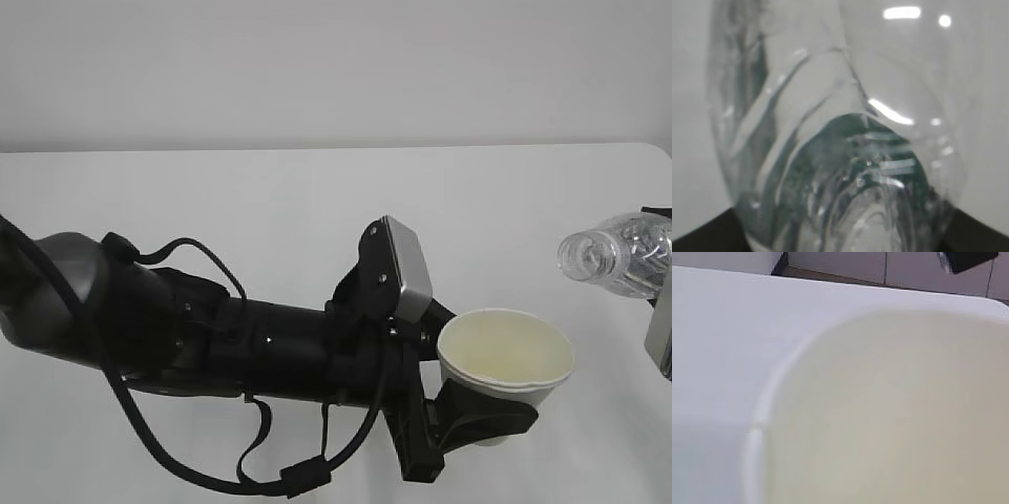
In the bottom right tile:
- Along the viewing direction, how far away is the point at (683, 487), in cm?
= 29.5
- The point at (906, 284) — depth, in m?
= 2.086
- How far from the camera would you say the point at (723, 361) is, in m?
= 0.393
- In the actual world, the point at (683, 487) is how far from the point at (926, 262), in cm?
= 183.5
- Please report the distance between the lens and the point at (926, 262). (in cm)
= 202.0
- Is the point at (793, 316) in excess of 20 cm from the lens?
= yes
